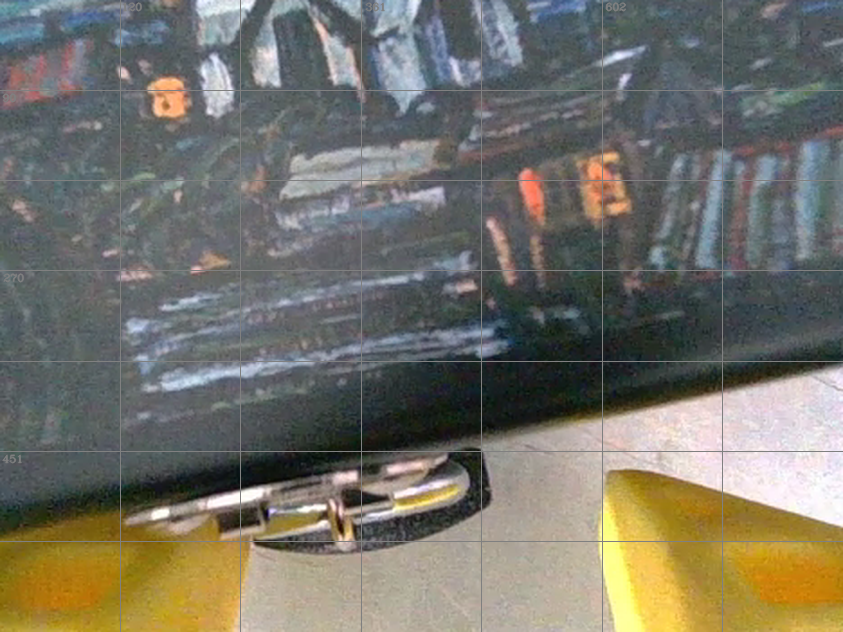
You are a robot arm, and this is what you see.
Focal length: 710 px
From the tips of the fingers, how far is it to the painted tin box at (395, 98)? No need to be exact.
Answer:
2 inches
